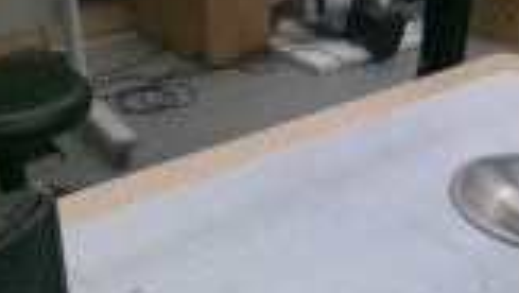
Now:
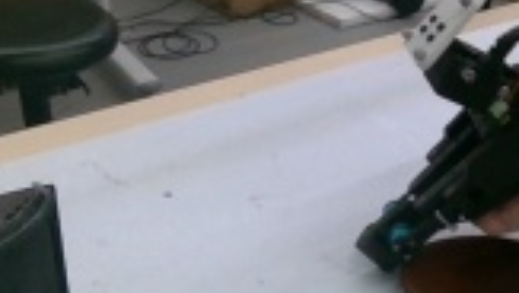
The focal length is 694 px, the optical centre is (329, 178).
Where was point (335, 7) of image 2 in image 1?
[313, 54]
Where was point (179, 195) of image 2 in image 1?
[149, 292]
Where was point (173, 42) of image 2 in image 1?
[151, 96]
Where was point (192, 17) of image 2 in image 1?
[170, 69]
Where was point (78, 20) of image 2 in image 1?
[50, 85]
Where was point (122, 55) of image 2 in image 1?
[99, 113]
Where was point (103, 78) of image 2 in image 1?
[79, 137]
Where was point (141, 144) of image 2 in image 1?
[109, 235]
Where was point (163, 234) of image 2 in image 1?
out of view
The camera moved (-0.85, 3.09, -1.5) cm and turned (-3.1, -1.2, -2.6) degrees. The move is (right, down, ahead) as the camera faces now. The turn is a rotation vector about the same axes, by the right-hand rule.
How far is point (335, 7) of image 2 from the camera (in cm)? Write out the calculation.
Same point in image 1: (313, 54)
Lens distortion: small
Without the rotation = (313, 54) rotated by (3.1, 1.2, 2.6) degrees = (334, 15)
Shift in y = 15 - 7 = 8 px, too small to triangulate
Depth: about 256.8 cm
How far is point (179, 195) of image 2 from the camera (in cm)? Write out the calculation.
Same point in image 1: (149, 292)
Lens distortion: small
Without the rotation = (149, 292) rotated by (3.1, 1.2, 2.6) degrees = (162, 245)
Shift in y = 245 - 195 = 50 px
Pixels from centre = 245 - 178 = 67 px
Depth = (focal length * move down - pixels from centre * move ahead) / shift = (694 * 3.09 - 67 * (-1.5)) / 50 = (2144.46 - (-100.5)) / 50 = 2244.96 / 50 = 44.9 cm
